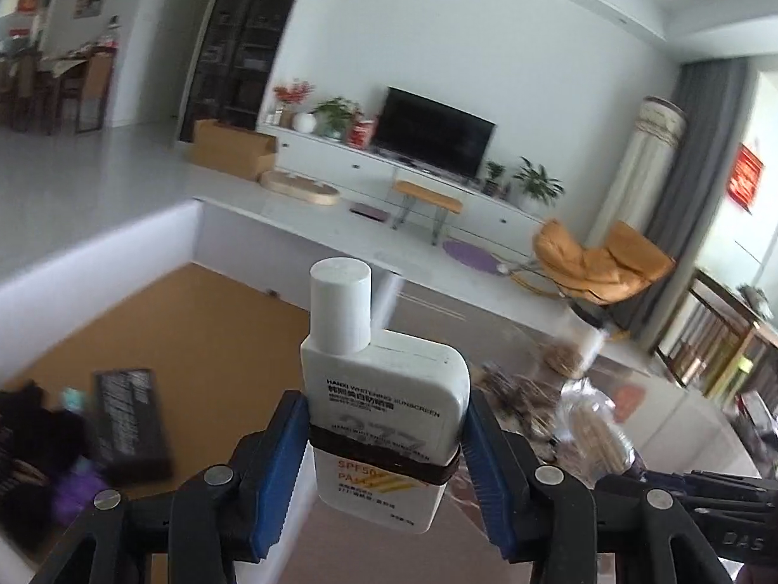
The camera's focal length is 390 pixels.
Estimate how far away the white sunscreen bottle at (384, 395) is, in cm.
11.3
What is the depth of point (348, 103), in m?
2.923
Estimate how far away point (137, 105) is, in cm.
333.6
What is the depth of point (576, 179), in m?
2.806
